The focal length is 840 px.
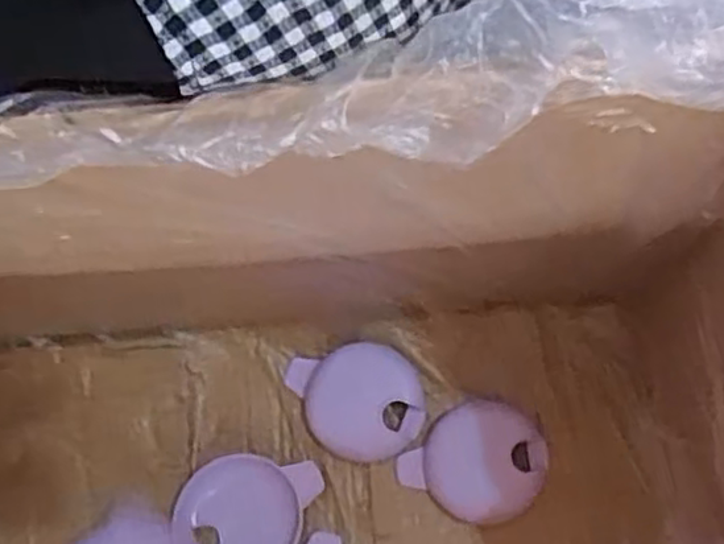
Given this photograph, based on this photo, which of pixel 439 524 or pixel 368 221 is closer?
pixel 368 221

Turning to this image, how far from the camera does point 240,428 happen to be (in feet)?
2.076

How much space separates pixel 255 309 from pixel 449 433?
170 millimetres

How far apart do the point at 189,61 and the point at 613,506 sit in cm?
45.8

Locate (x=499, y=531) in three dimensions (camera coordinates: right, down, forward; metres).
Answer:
(0.098, 0.186, 0.595)

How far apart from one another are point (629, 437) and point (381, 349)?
19.1 centimetres

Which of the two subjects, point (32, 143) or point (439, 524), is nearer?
point (32, 143)

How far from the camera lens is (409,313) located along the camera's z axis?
0.623m

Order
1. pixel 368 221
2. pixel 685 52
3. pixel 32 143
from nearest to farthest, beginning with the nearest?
1. pixel 685 52
2. pixel 32 143
3. pixel 368 221

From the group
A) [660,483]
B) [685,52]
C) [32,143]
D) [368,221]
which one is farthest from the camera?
[660,483]

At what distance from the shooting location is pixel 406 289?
0.595 m

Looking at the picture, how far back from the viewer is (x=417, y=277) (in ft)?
1.885

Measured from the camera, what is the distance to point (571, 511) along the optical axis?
59.1 centimetres

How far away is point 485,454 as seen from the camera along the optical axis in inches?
22.99

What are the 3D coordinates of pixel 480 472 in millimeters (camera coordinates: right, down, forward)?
(83, 140, 583)

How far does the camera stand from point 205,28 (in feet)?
0.867

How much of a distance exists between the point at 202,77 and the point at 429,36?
0.262ft

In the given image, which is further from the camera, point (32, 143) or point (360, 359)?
point (360, 359)

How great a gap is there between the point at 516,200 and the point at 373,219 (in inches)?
2.95

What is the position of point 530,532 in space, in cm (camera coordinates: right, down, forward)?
(12.1, 18.6, 59.2)

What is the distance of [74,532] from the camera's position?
0.618m

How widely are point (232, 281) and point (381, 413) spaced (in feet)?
0.474

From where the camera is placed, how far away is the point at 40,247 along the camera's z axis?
1.452ft
